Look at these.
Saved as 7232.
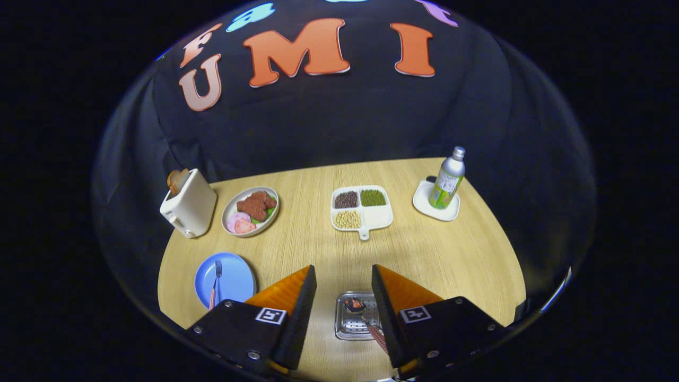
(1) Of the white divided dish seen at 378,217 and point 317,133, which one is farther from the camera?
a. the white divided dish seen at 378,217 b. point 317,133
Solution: b. point 317,133
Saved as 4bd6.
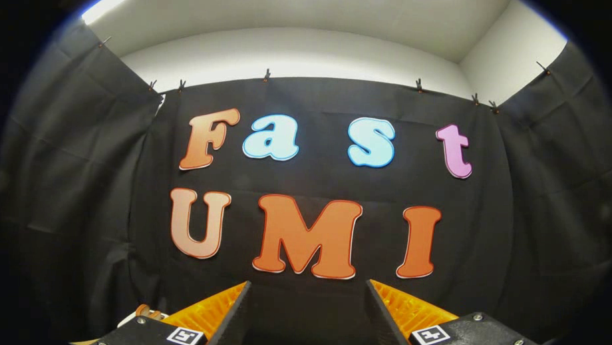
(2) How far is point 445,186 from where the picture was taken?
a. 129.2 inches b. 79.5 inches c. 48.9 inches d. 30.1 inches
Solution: d. 30.1 inches
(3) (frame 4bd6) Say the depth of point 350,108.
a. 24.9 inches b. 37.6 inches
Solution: b. 37.6 inches
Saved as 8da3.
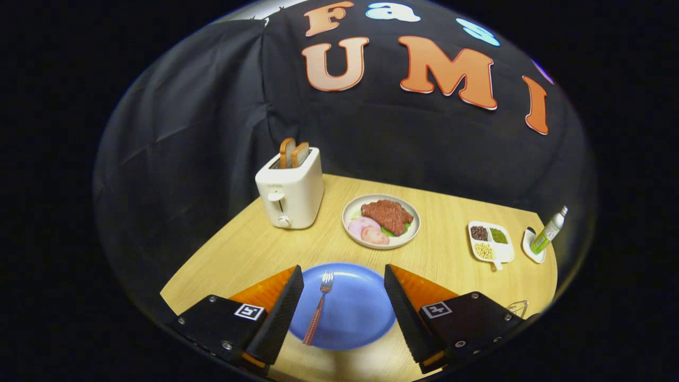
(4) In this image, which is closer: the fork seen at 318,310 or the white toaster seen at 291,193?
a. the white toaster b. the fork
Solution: b. the fork
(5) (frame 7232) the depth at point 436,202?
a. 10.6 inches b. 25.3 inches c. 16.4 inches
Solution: c. 16.4 inches
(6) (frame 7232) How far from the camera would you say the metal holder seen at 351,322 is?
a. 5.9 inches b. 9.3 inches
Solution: b. 9.3 inches
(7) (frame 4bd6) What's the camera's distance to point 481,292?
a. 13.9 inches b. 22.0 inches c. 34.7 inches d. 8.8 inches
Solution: b. 22.0 inches
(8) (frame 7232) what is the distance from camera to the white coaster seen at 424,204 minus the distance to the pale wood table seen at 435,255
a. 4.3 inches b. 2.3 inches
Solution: a. 4.3 inches
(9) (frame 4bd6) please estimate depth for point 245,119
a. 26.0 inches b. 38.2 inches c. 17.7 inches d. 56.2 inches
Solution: b. 38.2 inches
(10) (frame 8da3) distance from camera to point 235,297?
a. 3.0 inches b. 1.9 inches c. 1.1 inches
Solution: a. 3.0 inches
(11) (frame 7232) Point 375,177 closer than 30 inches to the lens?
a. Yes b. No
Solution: a. Yes
